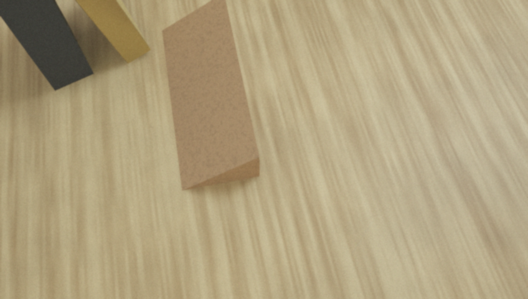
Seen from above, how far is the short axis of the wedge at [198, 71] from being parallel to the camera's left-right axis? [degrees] 11 degrees
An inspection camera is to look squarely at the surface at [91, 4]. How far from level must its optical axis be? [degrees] 0 degrees
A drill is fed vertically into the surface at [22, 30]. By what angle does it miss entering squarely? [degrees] 90 degrees
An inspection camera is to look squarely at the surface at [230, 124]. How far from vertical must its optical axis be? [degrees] 30 degrees
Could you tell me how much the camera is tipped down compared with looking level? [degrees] 63 degrees
